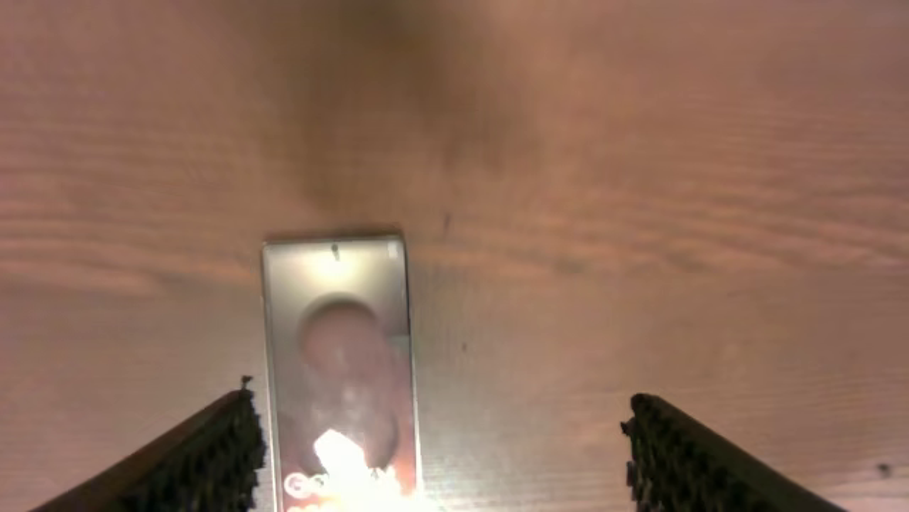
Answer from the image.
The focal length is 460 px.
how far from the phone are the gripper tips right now 180 mm.
